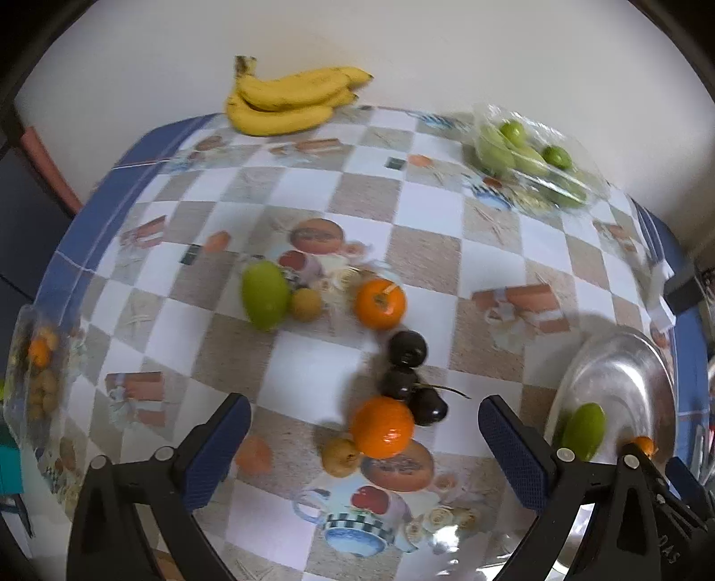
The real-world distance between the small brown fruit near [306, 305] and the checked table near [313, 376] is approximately 5.2 cm.
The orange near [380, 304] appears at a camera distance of 18.3 cm.
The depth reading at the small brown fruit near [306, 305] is 19.6 cm.
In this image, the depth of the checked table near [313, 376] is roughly 19.5 cm.
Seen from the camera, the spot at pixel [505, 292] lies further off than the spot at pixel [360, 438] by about 6.4 cm.
